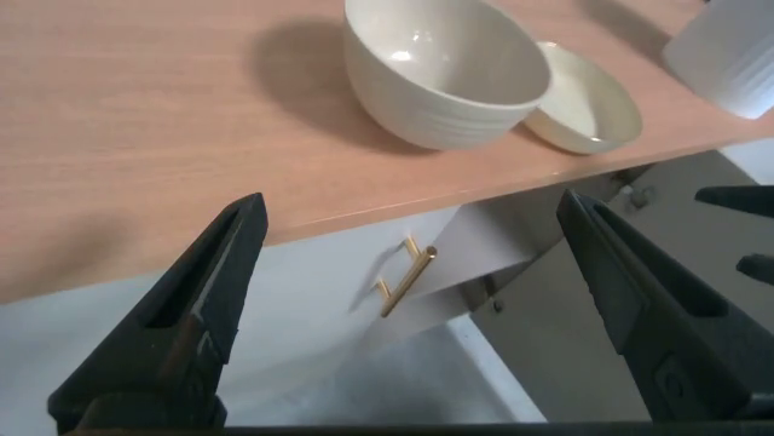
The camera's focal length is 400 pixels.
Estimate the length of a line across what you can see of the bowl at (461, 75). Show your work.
True size: about 13.8 cm
Edge pixels: (348, 75), (549, 75)
Apparent size = 549 - 348 = 201 px
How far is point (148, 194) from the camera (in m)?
0.189
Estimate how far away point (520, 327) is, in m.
0.838
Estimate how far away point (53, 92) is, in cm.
20.7
